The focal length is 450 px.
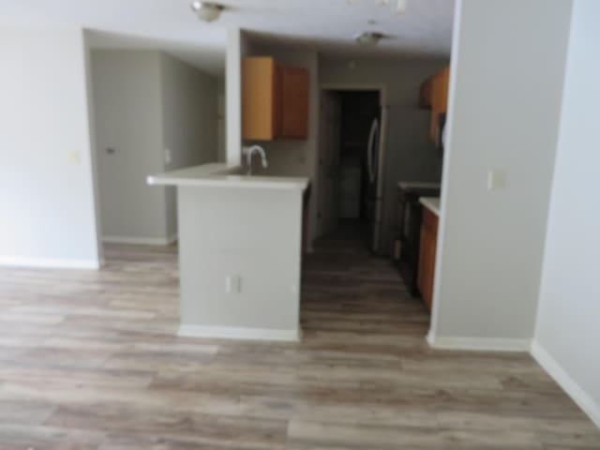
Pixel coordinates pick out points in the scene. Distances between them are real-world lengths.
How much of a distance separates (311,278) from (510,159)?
220cm

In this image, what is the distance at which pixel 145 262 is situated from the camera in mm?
4672

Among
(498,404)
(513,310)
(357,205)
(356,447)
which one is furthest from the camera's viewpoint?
(357,205)

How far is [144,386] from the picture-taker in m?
2.40

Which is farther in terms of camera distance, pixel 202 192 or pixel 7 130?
pixel 7 130

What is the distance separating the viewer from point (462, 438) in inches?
79.8

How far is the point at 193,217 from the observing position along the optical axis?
2895mm

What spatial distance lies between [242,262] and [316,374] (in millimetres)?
859

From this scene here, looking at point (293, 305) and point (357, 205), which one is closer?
point (293, 305)

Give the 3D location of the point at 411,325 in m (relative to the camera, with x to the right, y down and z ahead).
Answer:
(0.81, 0.73, 3.26)

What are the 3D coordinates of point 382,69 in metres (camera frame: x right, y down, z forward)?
(1.01, -1.89, 5.44)

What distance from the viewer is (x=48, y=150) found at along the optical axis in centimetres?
426

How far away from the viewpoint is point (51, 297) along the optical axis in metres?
3.65

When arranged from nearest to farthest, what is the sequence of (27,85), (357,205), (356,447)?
(356,447) → (27,85) → (357,205)

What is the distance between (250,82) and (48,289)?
2550mm

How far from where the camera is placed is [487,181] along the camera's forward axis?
8.91 ft

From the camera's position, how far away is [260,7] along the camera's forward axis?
3.27 m

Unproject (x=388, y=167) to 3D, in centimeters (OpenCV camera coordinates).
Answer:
(101, -66, 509)

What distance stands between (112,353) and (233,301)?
800 mm

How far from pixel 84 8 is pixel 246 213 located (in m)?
2.12

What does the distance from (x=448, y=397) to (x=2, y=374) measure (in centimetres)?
245

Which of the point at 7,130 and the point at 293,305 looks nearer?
the point at 293,305

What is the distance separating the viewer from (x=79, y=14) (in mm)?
3592
